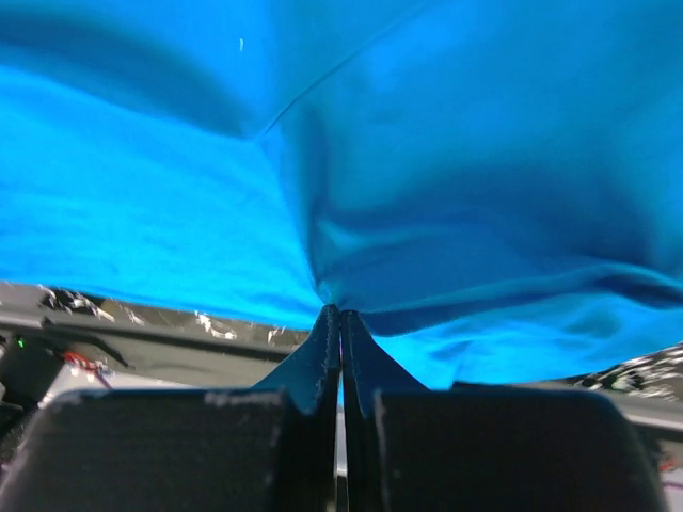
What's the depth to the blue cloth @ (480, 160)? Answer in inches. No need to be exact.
Around 6 in
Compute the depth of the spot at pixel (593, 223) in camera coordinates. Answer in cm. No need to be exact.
Around 17 cm
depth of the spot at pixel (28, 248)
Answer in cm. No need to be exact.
Around 30 cm
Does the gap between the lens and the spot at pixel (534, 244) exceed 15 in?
No
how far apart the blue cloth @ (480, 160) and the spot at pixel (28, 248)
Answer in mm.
Around 312 mm
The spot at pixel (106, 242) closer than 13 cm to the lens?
No
